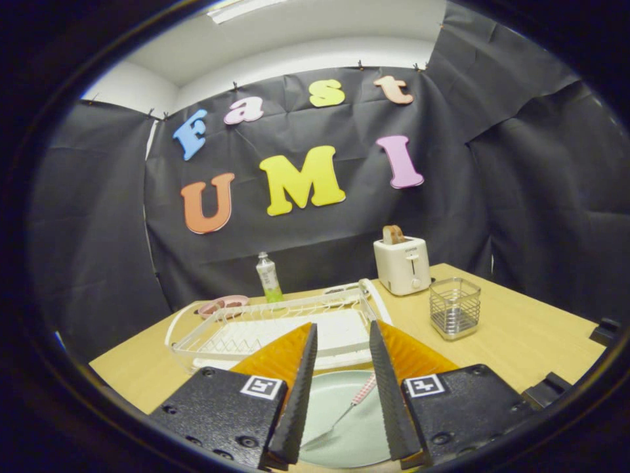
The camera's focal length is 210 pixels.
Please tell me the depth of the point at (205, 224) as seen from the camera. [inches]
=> 36.7in
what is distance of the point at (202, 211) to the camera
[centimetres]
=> 93.4cm
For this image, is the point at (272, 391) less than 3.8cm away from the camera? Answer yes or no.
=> No
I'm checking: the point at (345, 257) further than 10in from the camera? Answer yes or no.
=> Yes
